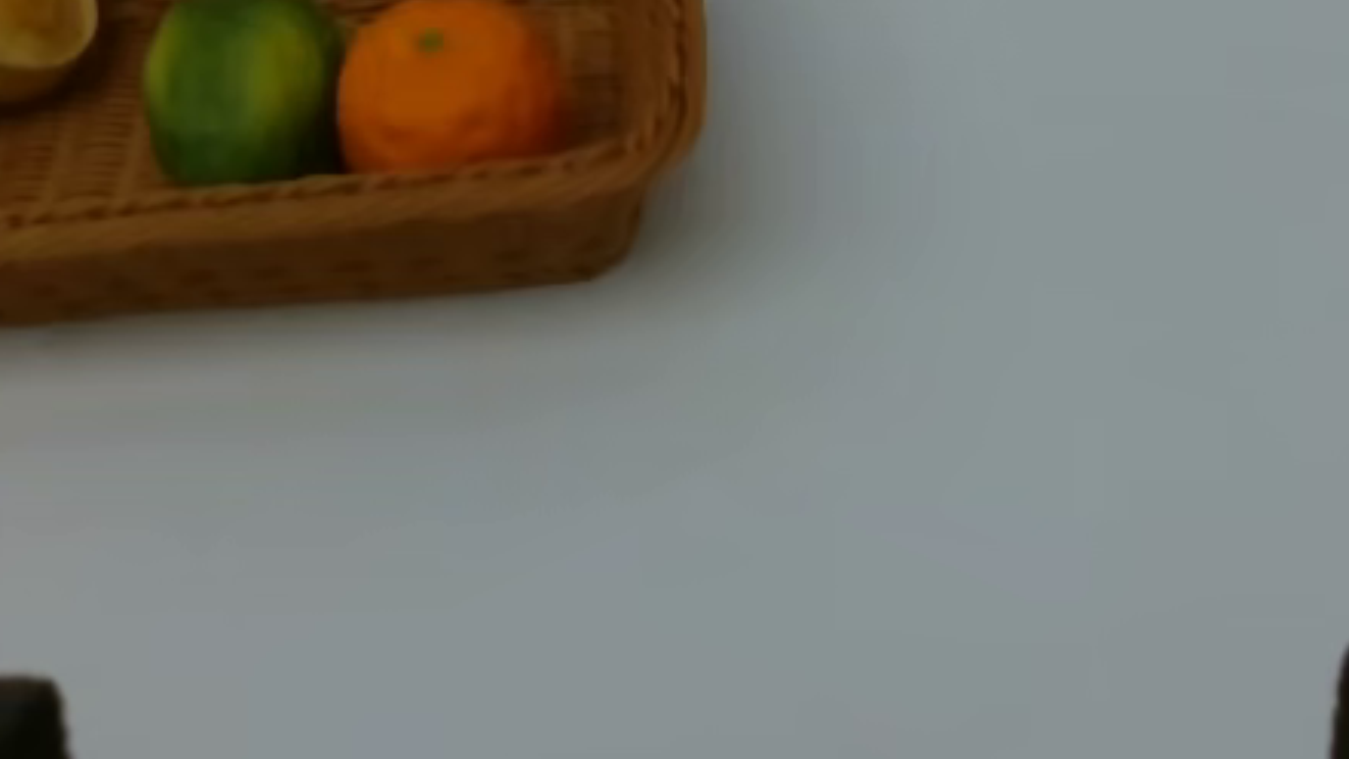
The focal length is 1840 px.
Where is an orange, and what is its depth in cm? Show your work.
Pixel: (451, 81)
Opposite edges: (341, 82), (561, 82)
Size in the image = 561 − 341 = 220 px
Real size ≈ 6.8 cm
Distance from the camera = focal length × real size / size in the image = 1840 × 6.8 / 220 = 56.9 cm
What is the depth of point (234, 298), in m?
0.588
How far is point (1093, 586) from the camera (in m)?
0.487
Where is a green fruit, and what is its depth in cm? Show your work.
Pixel: (243, 71)
Opposite edges: (144, 91), (333, 78)
Size in the image = √((333 − 144)² + (91 − 78)²) = 189 px
Real size ≈ 5.9 cm
Distance from the camera = focal length × real size / size in the image = 1840 × 5.9 / 189 = 57.4 cm
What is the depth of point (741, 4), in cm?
68.6
